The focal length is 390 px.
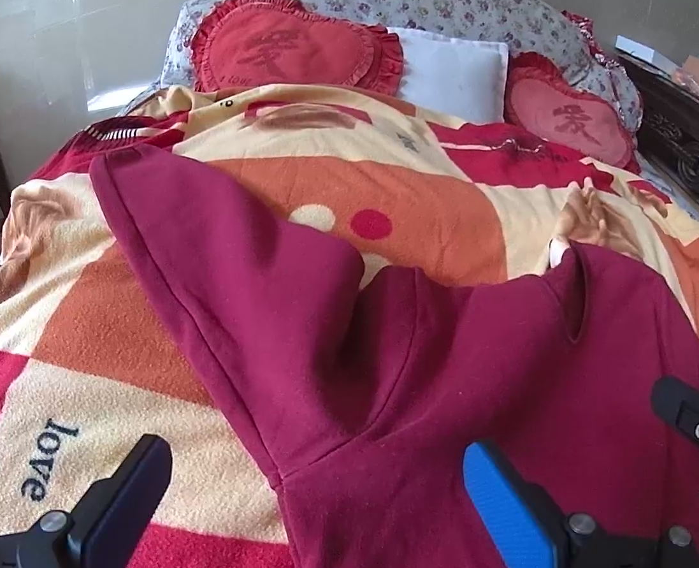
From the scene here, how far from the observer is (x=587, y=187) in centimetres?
39.8

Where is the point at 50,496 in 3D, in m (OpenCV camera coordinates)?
(-0.167, 0.114, 0.146)

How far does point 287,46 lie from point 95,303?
65.6cm

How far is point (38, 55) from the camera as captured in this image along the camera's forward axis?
0.88 metres

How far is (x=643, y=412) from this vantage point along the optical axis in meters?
0.21

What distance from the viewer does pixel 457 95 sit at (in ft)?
2.38

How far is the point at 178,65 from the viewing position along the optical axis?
77.4cm

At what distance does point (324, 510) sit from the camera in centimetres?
15.9

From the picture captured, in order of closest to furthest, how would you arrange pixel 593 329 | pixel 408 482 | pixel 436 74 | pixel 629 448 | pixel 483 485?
pixel 483 485 < pixel 408 482 < pixel 629 448 < pixel 593 329 < pixel 436 74

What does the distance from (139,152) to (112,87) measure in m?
1.05

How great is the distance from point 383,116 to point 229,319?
0.37 m

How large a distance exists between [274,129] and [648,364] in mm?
416

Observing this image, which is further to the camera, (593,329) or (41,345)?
(593,329)

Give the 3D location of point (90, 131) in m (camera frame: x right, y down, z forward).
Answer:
(-0.345, -0.223, 0.422)

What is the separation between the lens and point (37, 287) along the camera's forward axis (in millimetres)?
240

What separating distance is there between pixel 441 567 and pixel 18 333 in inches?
12.50

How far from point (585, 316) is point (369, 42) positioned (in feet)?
2.18

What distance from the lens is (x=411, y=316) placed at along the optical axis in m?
0.24

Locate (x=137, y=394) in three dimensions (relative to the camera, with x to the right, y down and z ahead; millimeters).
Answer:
(-128, 65, 205)

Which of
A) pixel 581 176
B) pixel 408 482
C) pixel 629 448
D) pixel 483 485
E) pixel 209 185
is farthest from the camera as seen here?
pixel 581 176

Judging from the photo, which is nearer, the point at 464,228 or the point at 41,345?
the point at 41,345

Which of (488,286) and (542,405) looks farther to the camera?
(488,286)

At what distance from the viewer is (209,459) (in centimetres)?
19.1
